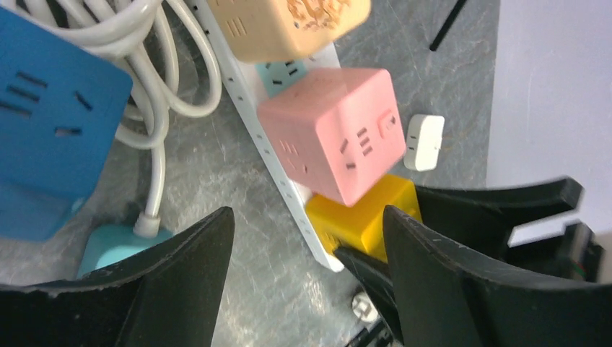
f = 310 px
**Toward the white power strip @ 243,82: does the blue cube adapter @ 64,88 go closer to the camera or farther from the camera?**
Farther

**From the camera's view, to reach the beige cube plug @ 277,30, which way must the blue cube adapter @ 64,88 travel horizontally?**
Right

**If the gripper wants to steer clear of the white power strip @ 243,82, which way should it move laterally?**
Right

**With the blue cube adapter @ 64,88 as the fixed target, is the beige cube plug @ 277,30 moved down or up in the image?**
Down

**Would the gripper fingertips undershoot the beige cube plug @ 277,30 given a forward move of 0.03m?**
Yep

